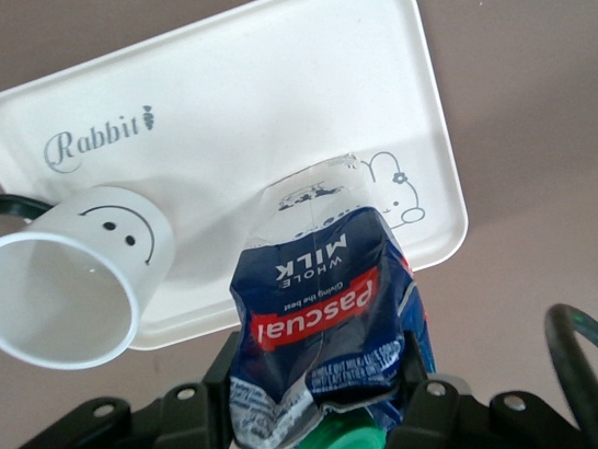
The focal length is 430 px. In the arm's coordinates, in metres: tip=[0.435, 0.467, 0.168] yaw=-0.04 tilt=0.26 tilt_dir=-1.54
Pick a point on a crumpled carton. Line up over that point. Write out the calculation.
Crumpled carton: at (320, 304)
Spot straight below the gripper: (328, 195)
Gap right in the picture ≈ 0.001 m
Gap up in the picture ≈ 0.030 m (as if seen from straight overhead; perspective puts the point's pixel below the landing spot)
Picture right, in the arm's axes = (cos(yaw), sin(yaw)) = (cos(-0.04), sin(-0.04)) = (0.999, -0.040)
Picture up, in the arm's axes = (-sin(yaw), cos(yaw)) = (0.040, 0.999)
Move = gap right * picture right + gap up * picture up = 0.001 * (0.999, -0.040) + 0.030 * (0.040, 0.999) = (0.002, 0.030) m
Goal = tip + move = (0.435, 0.467) + (0.002, 0.030) = (0.437, 0.497) m
Distance to move = sqrt(0.002^2 + 0.030^2) = 0.030 m
Lined up to begin with (within 0.02 m)? 0.030 >= 0.02, so no
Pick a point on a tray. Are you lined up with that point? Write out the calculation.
Tray: at (239, 95)
Spot straight below the gripper: (328, 195)
Gap right in the picture ≈ -0.058 m
Gap up in the picture ≈ 0.075 m
Picture right, in the arm's axes = (cos(yaw), sin(yaw)) = (cos(-0.04), sin(-0.04)) = (0.999, -0.040)
Picture up, in the arm's axes = (-sin(yaw), cos(yaw)) = (0.040, 0.999)
Move = gap right * picture right + gap up * picture up = -0.058 * (0.999, -0.040) + 0.075 * (0.040, 0.999) = (-0.055, 0.077) m
Goal = tip + move = (0.435, 0.467) + (-0.055, 0.077) = (0.380, 0.544) m
Distance to move = sqrt((-0.055)^2 + 0.077^2) = 0.095 m
Lined up (within 0.02 m)? 0.095 >= 0.02, so no
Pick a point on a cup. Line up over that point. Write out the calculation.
Cup: at (85, 272)
Spot straight below the gripper: (328, 195)
Gap right in the picture ≈ -0.172 m
Gap up in the picture ≈ -0.041 m
Picture right, in the arm's axes = (cos(yaw), sin(yaw)) = (cos(-0.04), sin(-0.04)) = (0.999, -0.040)
Picture up, in the arm's axes = (-sin(yaw), cos(yaw)) = (0.040, 0.999)
Move = gap right * picture right + gap up * picture up = -0.172 * (0.999, -0.040) + (-0.041) * (0.040, 0.999) = (-0.173, -0.034) m
Goal = tip + move = (0.435, 0.467) + (-0.173, -0.034) = (0.262, 0.433) m
Distance to move = sqrt((-0.173)^2 + (-0.034)^2) = 0.176 m
Lined up to begin with (within 0.02 m)? 0.176 >= 0.02, so no
